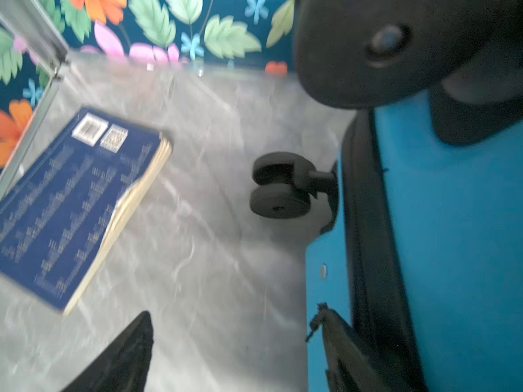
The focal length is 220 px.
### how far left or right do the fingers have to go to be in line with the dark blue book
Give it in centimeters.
17.8 cm to the left

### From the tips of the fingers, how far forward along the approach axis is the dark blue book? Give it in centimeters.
approximately 14.1 cm

